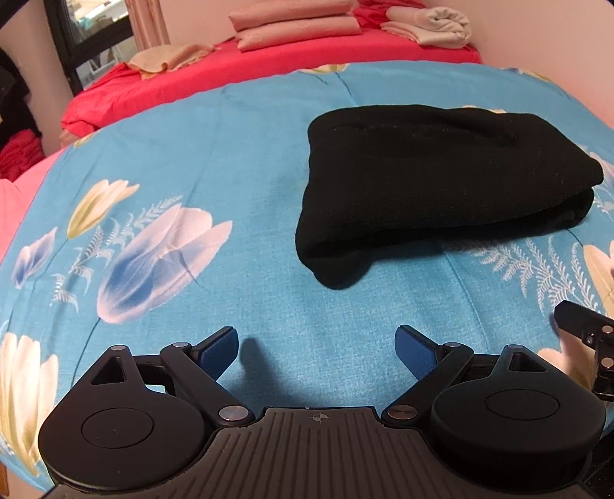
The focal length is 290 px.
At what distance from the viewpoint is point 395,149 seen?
202 millimetres

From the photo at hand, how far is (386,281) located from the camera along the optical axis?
0.172 meters

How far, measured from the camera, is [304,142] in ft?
0.985

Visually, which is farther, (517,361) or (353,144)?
(353,144)

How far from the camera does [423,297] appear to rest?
0.162m

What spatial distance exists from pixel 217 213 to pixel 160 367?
0.183 metres

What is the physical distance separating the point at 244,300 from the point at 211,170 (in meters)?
0.186

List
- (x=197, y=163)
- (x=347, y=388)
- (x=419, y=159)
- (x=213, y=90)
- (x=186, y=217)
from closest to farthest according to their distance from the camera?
(x=347, y=388)
(x=419, y=159)
(x=186, y=217)
(x=197, y=163)
(x=213, y=90)

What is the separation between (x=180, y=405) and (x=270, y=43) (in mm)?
1080

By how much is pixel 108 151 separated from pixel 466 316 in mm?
576

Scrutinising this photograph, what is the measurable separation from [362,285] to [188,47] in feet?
4.163

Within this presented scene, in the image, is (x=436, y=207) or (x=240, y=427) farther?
(x=436, y=207)

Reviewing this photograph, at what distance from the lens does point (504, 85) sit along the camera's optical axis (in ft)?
1.268

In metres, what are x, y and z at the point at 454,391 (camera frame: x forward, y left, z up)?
(0.065, -0.037, -0.035)

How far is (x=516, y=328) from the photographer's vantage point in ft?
0.453

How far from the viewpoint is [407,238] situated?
19.0 cm

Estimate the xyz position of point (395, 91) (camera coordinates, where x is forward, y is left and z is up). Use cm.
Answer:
(36.7, -11.8, 25.3)

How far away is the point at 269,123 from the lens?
348mm

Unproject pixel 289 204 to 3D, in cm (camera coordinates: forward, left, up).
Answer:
(23.4, 2.4, 4.5)

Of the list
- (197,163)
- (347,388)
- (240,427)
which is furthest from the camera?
(197,163)

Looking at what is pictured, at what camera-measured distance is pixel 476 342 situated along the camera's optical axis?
13.8 cm

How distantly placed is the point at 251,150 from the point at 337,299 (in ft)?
0.725

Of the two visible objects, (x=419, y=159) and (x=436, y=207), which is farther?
(x=419, y=159)
